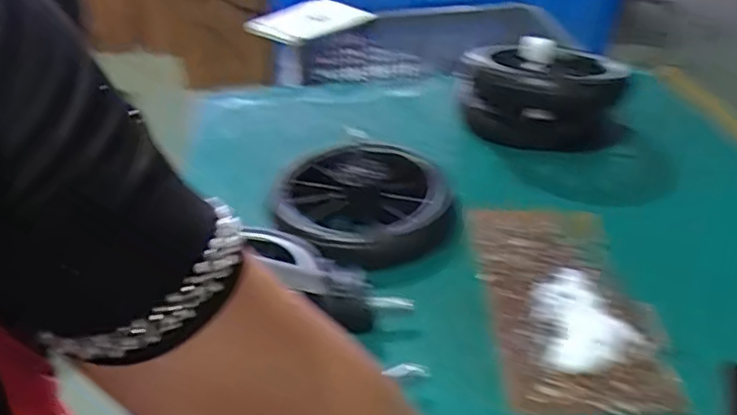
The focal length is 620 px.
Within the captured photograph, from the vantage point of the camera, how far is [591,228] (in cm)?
73.5

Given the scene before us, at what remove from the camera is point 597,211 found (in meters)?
0.772

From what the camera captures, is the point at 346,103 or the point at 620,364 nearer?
the point at 620,364

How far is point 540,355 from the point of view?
0.583 m

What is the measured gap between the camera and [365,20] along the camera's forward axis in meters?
1.308

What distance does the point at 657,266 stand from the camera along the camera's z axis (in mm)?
745

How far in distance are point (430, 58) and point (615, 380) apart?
0.886 m

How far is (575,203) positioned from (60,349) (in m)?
0.670

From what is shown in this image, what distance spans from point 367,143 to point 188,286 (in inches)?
23.21

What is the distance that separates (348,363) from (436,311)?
0.360 metres

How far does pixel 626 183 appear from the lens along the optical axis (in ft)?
2.655

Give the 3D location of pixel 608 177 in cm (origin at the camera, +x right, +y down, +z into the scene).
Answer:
(32.1, -4.0, 82.4)

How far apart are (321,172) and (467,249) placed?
20.9 cm

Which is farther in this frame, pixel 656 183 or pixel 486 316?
pixel 656 183

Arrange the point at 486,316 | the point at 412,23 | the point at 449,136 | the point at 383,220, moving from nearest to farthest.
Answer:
the point at 486,316 < the point at 383,220 < the point at 449,136 < the point at 412,23

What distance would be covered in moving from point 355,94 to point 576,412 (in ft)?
2.189

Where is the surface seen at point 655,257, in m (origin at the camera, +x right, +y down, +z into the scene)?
(0.347, 0.061, 0.747)

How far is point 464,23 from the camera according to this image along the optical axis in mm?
1297

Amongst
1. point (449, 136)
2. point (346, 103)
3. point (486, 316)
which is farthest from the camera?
point (346, 103)

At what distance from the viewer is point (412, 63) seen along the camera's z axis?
1.323 m

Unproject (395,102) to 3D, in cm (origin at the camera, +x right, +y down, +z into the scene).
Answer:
(4.5, -17.3, 101.9)

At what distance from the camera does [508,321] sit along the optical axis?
0.623 m

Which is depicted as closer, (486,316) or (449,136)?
(486,316)
